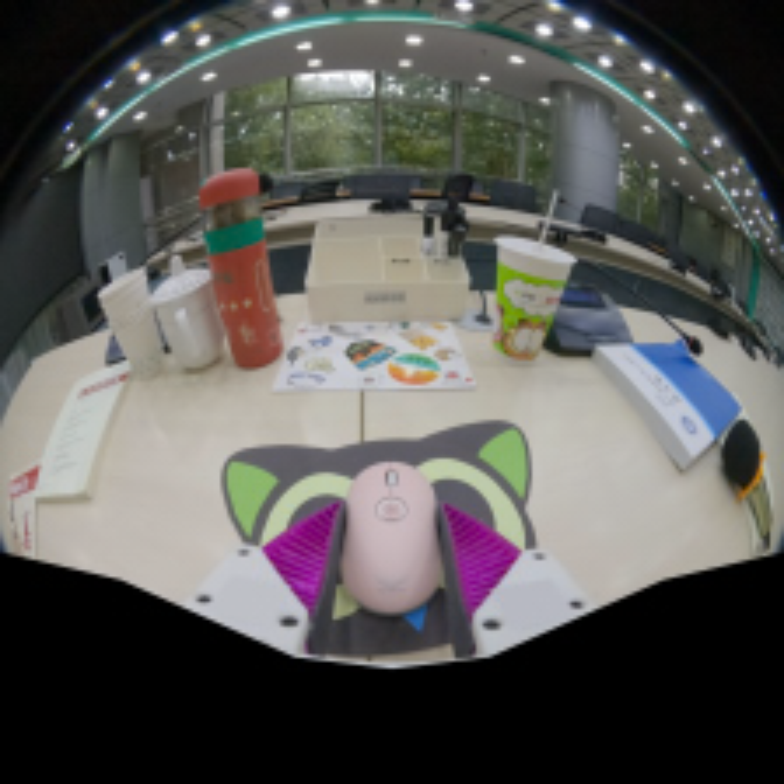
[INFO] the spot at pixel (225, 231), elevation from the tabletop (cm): 16
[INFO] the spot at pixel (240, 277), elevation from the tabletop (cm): 11
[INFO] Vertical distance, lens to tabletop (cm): 20
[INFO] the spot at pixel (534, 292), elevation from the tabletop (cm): 9
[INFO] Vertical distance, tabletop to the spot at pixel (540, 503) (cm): 0
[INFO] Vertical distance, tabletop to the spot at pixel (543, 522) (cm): 0
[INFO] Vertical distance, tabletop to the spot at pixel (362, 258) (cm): 7
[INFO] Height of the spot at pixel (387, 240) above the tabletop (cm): 9
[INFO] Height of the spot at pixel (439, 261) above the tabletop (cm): 7
